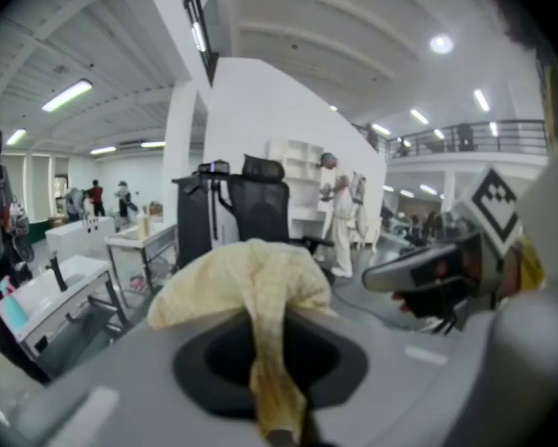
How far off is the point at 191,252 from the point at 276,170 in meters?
1.06

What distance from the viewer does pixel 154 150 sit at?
3655 millimetres

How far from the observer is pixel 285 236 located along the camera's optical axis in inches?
43.26

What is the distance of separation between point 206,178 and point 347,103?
198.10 inches

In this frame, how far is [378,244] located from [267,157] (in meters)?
3.62

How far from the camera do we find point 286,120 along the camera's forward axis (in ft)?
8.05

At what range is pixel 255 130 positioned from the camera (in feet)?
7.75

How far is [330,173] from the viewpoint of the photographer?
2744mm

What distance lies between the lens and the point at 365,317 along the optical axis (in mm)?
1134

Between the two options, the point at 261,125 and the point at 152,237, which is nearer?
the point at 152,237

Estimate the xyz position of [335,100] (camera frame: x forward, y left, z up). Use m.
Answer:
(3.778, -1.777, 3.712)

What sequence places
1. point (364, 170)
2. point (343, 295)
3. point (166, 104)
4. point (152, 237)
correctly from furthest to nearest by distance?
point (364, 170) > point (166, 104) > point (343, 295) > point (152, 237)

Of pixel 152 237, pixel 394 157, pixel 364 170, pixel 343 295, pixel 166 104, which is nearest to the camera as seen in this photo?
pixel 152 237

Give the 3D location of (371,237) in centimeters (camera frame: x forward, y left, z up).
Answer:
(318.8, -212.5, -30.0)

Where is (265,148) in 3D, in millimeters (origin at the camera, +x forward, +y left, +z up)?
(2458, 225, 1298)

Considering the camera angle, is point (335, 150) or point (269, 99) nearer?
point (269, 99)

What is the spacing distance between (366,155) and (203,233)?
139.05 inches

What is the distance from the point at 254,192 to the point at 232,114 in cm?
221.7

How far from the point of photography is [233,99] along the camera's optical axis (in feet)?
7.10

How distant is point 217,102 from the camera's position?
2.11 m

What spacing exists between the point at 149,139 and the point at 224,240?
473.9cm

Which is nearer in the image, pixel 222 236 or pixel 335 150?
pixel 222 236

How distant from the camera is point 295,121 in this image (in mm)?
2499
